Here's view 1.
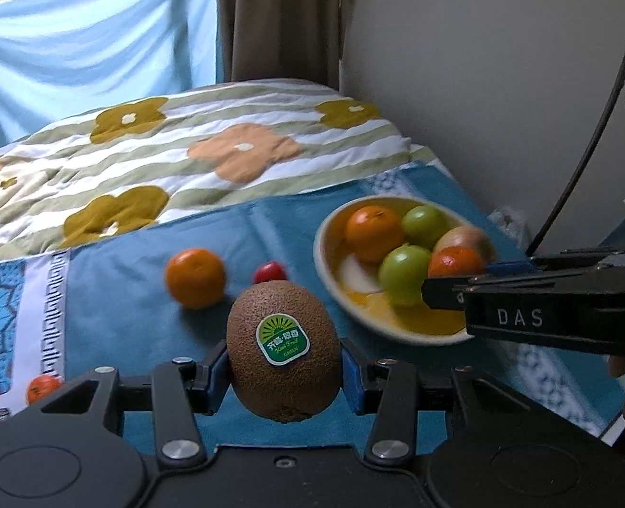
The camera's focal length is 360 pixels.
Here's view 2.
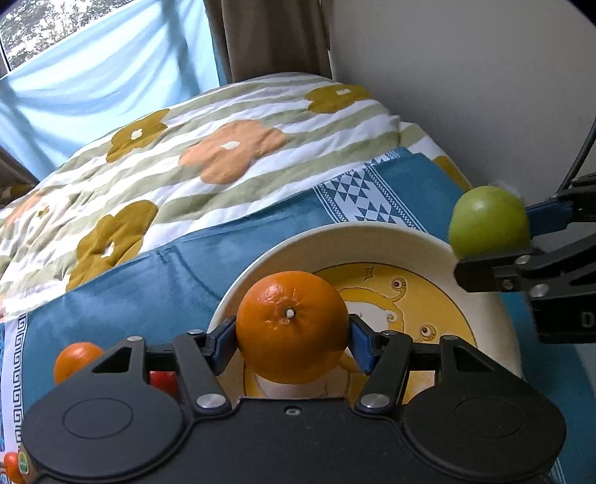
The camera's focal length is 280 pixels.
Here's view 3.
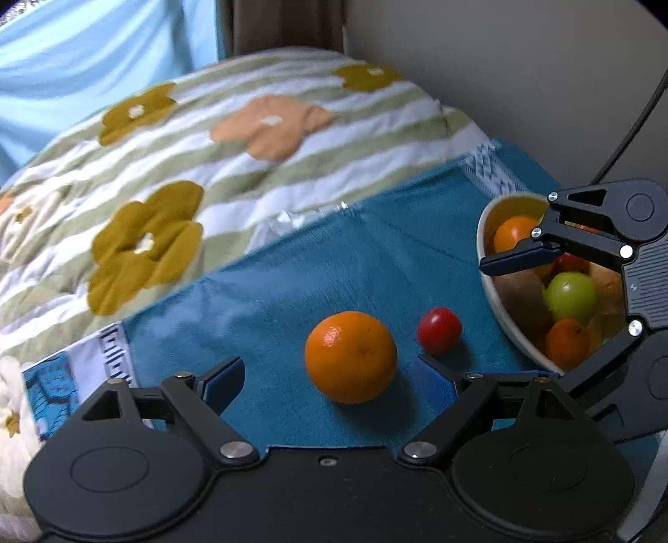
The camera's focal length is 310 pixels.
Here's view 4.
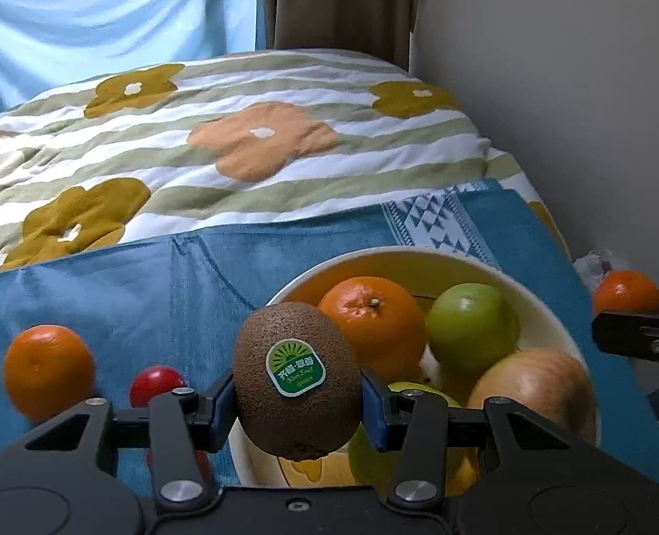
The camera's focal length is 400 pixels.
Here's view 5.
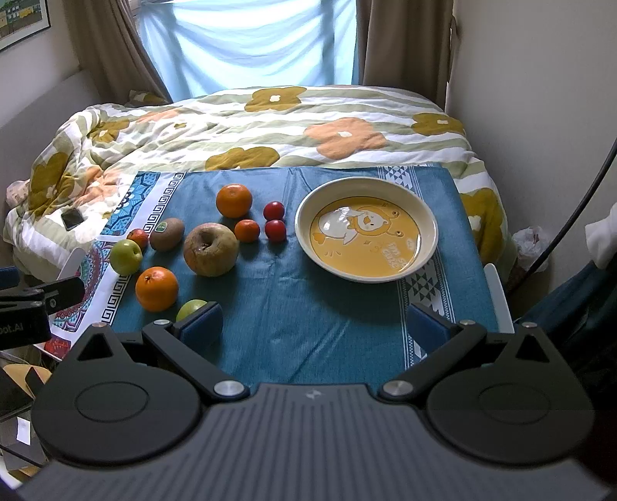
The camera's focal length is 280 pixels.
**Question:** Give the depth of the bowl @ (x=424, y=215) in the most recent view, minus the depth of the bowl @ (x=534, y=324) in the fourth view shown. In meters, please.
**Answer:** 0.179 m

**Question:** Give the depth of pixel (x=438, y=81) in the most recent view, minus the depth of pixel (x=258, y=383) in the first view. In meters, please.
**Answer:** 1.176 m

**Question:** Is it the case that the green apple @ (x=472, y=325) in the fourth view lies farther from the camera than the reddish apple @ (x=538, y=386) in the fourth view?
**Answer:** yes

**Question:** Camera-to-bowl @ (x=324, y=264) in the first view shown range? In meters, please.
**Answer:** about 0.321 m

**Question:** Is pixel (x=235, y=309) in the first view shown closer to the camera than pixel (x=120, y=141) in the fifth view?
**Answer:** yes

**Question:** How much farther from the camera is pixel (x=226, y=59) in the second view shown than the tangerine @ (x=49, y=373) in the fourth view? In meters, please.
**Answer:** 0.868 m

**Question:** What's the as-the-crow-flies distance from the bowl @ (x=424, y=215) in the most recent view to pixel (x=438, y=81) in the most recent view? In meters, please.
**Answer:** about 1.317 m

